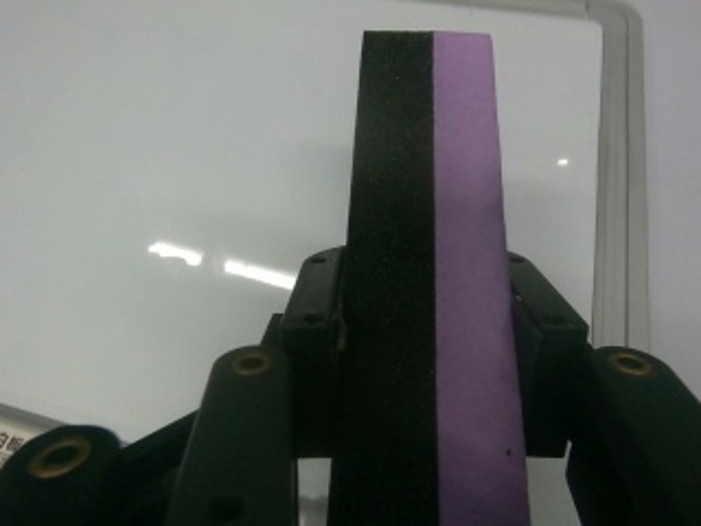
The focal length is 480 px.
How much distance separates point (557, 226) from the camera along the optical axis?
176 millimetres

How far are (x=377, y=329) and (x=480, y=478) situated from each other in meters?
0.027

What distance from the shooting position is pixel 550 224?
17.6 cm

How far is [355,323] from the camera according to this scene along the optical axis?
0.265ft

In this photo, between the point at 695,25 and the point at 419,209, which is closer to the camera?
the point at 419,209

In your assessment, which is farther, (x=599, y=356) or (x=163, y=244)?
(x=163, y=244)

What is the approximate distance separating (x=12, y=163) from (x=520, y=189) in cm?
21.7

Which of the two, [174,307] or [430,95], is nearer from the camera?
[430,95]

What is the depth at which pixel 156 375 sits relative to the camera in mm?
162

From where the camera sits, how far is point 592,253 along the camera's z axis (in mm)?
169

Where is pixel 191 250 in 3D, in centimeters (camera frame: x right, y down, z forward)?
(-6.0, -0.5, 18.3)

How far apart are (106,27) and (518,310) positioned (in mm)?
266

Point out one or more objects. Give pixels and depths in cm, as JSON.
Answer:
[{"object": "eraser", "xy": [428, 272], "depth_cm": 8.5}]

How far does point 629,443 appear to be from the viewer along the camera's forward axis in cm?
5.4

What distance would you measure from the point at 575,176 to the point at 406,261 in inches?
5.17

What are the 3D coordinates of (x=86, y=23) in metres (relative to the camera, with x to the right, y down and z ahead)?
(-0.139, -0.127, 0.254)

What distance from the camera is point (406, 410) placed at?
0.240ft

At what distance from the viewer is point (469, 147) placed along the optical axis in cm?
9.6
